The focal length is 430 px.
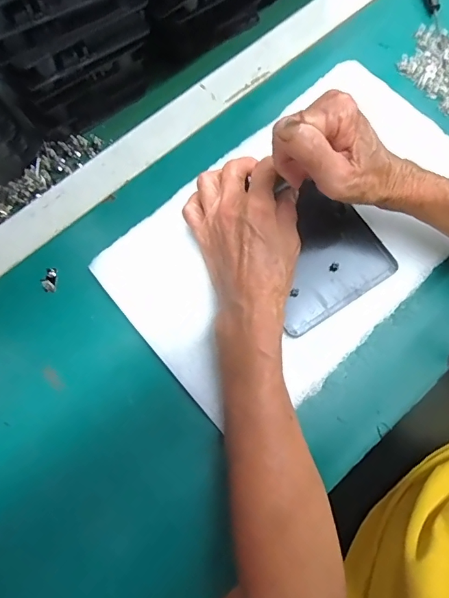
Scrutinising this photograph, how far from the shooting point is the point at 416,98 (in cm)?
40.5

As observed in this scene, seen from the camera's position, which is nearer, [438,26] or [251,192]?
[251,192]

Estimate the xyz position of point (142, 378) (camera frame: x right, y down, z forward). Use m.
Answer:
(-0.063, 0.061, 0.328)

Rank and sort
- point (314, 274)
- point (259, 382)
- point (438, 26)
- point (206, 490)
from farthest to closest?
point (438, 26) > point (314, 274) > point (206, 490) > point (259, 382)

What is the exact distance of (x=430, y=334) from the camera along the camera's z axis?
0.368 meters

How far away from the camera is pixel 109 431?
1.054 feet

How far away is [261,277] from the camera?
300 millimetres

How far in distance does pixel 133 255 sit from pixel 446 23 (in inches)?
15.15

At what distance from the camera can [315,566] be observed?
0.267 metres

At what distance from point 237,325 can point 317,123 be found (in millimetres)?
144

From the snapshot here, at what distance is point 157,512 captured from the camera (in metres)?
0.321

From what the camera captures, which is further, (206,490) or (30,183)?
(30,183)

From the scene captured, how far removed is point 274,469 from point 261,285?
0.401 feet

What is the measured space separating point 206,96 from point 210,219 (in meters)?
0.154

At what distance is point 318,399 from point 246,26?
0.383 meters

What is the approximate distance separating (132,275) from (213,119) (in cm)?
17.3

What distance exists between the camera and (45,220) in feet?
1.215

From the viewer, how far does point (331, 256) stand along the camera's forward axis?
14.11 inches

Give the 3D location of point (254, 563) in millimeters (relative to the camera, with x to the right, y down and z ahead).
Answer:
(18, 165, 265)

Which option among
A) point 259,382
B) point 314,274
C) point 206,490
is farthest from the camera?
point 314,274

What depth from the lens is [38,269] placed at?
360mm

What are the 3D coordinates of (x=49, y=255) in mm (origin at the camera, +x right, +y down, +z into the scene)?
(-149, -37, 363)
